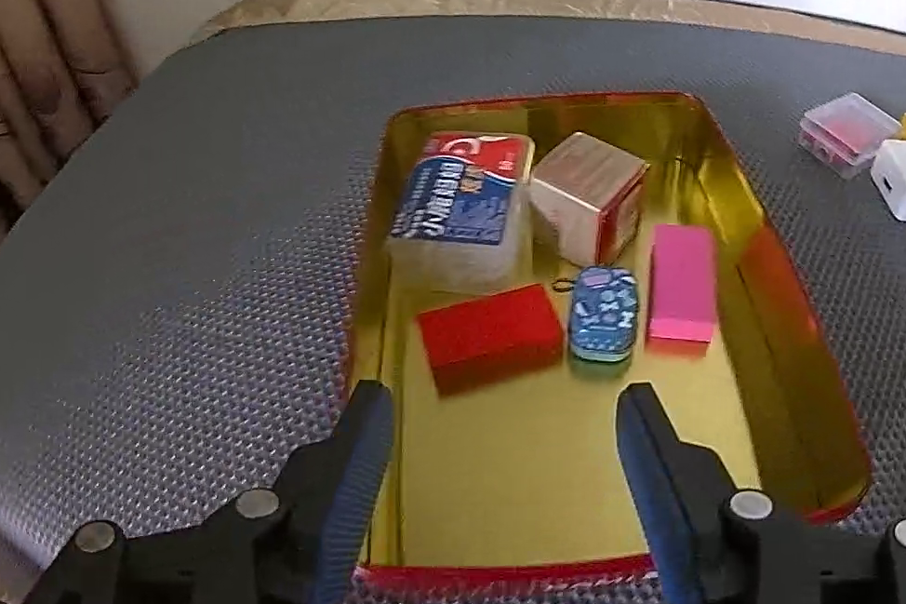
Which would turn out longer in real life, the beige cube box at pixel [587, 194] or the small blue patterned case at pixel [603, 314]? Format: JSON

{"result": "beige cube box"}

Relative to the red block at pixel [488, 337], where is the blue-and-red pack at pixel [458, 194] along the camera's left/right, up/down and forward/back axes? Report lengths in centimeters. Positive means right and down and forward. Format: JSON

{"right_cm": -1, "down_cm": -6, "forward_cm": 3}

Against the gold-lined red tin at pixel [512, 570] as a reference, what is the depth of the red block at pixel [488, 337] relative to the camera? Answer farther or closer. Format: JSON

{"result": "farther"}

